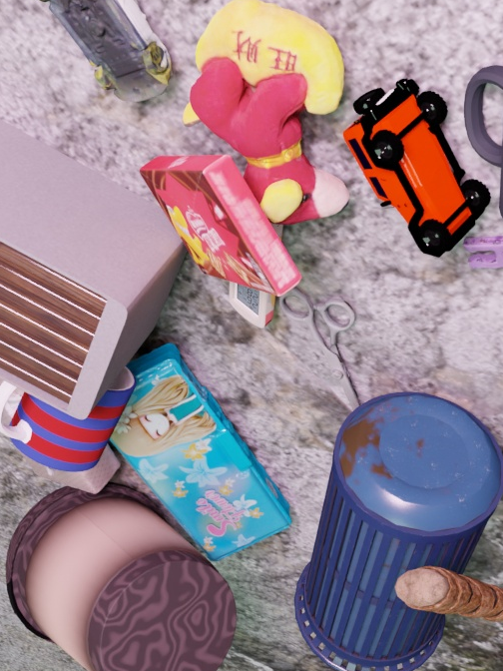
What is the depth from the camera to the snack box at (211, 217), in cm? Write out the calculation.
Edge pixels: (190, 155), (278, 296)
Physical size across the view ≈ 10.7 cm
Apparent size = √((278 − 190)² + (296 − 155)²) = 166 px
Focal length ≈ 920 px
Distance from the camera = focal length × physical size ÷ apparent size = 920 × 10.7 ÷ 166 = 59.3 cm
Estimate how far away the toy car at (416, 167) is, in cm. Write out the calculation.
Edge pixels: (366, 92), (453, 247)
Physical size across the view ≈ 10.4 cm
Apparent size = √((453 − 366)² + (247 − 92)²) = 178 px
Distance from the camera = focal length × physical size ÷ apparent size = 920 × 10.4 ÷ 178 = 53.8 cm
